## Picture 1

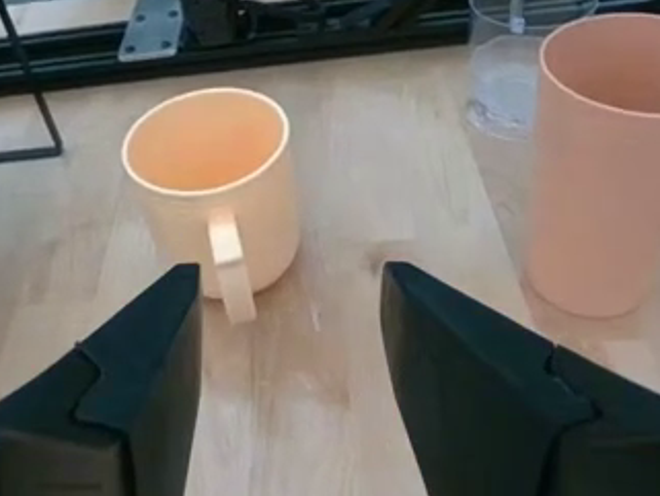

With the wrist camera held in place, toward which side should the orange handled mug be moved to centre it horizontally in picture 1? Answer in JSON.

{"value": "right"}

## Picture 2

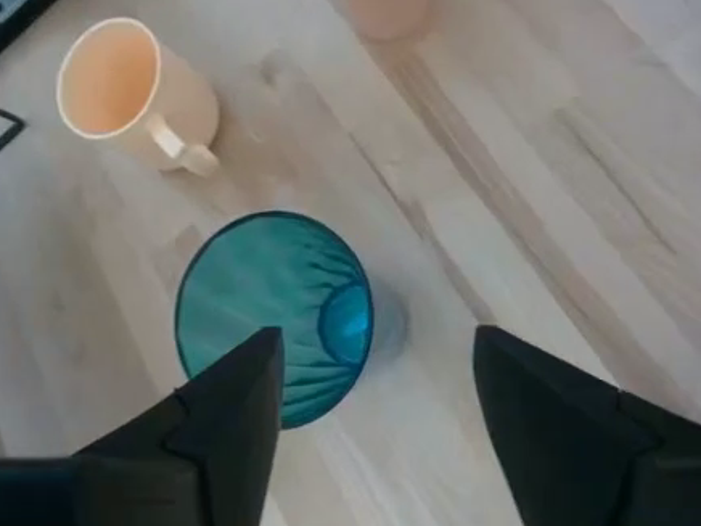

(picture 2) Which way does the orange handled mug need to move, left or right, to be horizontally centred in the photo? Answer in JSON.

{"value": "right"}

